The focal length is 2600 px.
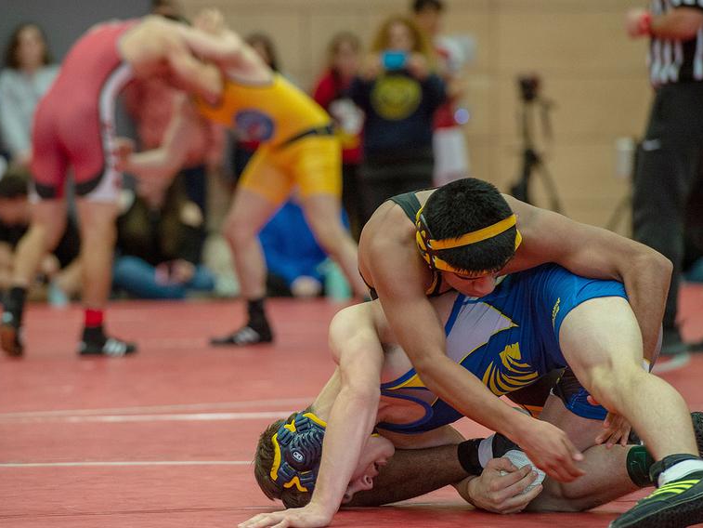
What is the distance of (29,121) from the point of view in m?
20.2

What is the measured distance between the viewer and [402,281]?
17.5 ft

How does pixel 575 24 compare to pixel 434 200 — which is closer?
pixel 434 200

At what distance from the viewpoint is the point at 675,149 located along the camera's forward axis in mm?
10114

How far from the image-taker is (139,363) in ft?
36.7

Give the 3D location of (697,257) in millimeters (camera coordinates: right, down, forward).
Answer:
(2622, -53, 19745)

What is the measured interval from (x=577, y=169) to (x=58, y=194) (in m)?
12.5

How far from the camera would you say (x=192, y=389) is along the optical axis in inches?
375

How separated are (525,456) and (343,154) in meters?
14.4

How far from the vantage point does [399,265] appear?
5.36 m

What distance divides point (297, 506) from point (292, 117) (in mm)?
6831

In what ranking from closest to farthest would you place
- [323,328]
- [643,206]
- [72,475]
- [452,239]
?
1. [452,239]
2. [72,475]
3. [643,206]
4. [323,328]

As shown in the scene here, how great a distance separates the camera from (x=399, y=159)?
1551cm

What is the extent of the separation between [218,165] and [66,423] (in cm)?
1305

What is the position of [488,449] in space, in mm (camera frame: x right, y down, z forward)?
(288, 391, 5507)

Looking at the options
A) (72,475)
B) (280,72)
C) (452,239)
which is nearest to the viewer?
(452,239)

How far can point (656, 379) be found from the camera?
4779 mm

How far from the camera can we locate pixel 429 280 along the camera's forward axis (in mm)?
5490

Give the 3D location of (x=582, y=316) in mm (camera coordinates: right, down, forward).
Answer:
(459, 104, 5173)

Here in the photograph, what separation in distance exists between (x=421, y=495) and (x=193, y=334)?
27.3 ft

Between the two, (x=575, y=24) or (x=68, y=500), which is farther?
(x=575, y=24)

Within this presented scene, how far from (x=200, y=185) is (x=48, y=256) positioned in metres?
2.37

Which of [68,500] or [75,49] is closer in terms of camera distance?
[68,500]
